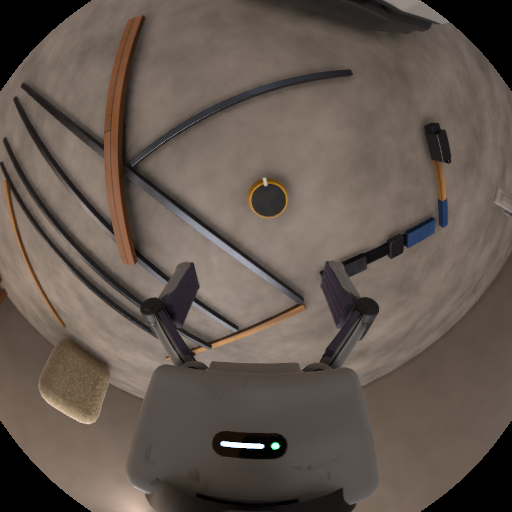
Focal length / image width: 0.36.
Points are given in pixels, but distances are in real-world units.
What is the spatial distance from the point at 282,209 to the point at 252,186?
0.07m

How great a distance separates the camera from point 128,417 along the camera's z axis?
4.116ft

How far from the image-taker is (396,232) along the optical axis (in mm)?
394

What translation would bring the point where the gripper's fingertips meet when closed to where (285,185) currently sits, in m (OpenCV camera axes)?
(0.055, -0.151, 0.201)

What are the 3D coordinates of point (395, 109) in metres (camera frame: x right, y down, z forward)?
(0.309, -0.324, 0.226)

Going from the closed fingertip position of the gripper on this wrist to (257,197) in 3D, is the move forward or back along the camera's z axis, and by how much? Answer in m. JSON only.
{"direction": "forward", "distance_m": 0.188}

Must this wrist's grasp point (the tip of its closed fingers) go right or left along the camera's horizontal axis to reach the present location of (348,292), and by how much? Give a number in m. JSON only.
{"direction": "right", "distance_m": 0.052}

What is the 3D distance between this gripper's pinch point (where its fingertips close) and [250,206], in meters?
0.23

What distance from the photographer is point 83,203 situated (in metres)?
0.30

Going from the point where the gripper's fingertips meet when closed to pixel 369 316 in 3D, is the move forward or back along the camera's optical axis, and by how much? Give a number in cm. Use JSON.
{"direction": "back", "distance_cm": 5.6}

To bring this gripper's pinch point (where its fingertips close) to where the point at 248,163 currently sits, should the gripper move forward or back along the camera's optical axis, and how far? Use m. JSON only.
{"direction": "forward", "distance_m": 0.176}

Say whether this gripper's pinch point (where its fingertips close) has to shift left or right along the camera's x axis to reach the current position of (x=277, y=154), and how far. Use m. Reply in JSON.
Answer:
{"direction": "right", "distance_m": 0.037}

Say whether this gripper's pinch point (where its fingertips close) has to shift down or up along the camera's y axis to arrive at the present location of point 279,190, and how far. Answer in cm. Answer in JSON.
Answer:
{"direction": "up", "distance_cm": 13.3}

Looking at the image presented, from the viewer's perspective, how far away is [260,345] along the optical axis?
0.64 metres

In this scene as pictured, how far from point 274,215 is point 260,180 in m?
0.07

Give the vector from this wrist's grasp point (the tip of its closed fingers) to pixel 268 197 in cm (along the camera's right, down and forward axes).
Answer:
(2.0, -12.1, 18.8)

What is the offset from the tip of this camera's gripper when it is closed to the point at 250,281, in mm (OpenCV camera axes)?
(-17, 51, 327)

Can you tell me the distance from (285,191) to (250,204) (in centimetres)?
7.0

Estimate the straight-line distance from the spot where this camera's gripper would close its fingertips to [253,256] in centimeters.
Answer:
28.8

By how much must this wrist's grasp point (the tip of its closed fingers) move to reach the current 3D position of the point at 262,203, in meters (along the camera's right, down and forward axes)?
(0.009, -0.111, 0.194)
